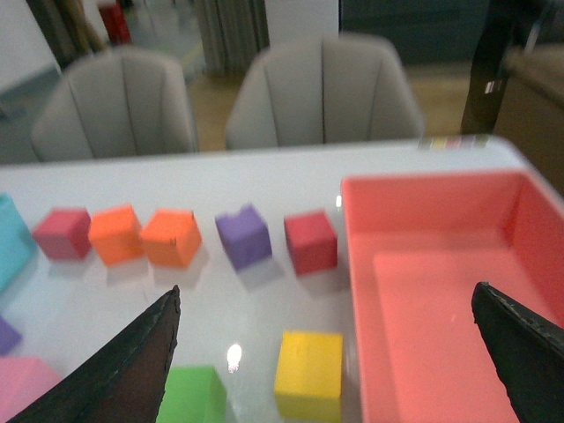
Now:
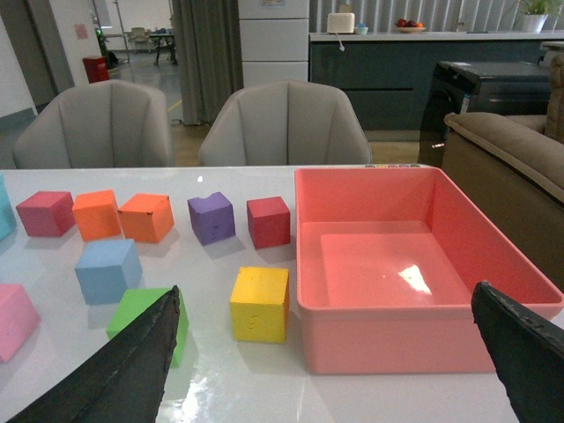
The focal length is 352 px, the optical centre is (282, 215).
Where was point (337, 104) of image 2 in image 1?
[381, 64]
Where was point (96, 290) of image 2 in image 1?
hidden
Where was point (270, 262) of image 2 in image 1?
[314, 294]
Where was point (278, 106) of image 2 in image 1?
[312, 70]
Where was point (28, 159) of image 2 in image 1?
[48, 148]
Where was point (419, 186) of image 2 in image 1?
[499, 192]
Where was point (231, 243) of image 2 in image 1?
[268, 267]
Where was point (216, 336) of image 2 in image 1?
[259, 409]
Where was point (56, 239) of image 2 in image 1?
[78, 264]
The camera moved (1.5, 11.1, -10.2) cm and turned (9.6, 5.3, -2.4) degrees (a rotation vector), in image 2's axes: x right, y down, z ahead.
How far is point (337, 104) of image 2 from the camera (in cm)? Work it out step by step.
Match in image 1: (381, 64)
Lens distortion: small
Without the rotation = (381, 64) rotated by (-9.6, -5.3, 2.4) degrees = (347, 135)
Shift in y = 135 - 104 = 31 px
Pixels from centre = 135 - 215 = -80 px
Depth = (focal length × move down - pixels from centre × move ahead) / shift = (352 × 11.1 - (-80) × (-10.2)) / 31 = (3907.2 - 816) / 31 = 3091.2 / 31 = 99.7 cm
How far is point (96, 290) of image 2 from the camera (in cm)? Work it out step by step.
Match in image 1: hidden, so can't triangulate
Depth by eye ≈ 45.3 cm
